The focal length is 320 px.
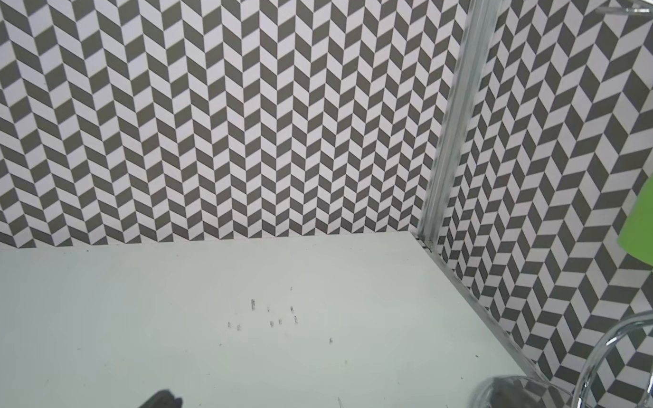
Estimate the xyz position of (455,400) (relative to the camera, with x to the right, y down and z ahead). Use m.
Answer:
(0.136, 0.195, 0.343)

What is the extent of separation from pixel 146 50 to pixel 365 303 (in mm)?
438

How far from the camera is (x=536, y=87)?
44.8 cm

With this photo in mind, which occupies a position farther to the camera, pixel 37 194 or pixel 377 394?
pixel 37 194

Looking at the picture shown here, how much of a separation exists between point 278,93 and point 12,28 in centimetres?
32.9

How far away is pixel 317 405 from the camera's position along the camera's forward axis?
31.4 centimetres

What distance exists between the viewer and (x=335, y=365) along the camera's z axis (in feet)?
1.173

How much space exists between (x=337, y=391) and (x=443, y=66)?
1.577 ft

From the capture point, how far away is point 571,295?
15.89 inches

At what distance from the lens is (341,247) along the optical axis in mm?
580

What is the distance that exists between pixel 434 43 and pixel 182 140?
1.361 feet

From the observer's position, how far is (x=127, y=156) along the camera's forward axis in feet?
1.500

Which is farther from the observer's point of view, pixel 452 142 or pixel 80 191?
pixel 452 142

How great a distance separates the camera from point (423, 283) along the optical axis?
50.9 cm

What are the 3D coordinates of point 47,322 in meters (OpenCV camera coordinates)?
(-0.328, 0.130, 0.351)

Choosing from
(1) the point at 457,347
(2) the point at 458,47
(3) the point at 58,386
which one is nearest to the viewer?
(3) the point at 58,386

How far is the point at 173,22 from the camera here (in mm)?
412

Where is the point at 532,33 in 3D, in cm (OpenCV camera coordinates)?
(27.8, -21.6, 45.7)

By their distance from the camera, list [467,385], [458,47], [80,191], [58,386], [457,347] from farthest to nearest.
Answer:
1. [458,47]
2. [80,191]
3. [457,347]
4. [467,385]
5. [58,386]

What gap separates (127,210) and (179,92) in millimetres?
194

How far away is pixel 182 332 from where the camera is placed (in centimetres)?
36.5

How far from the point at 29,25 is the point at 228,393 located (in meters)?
0.464

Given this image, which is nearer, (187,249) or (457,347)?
(457,347)
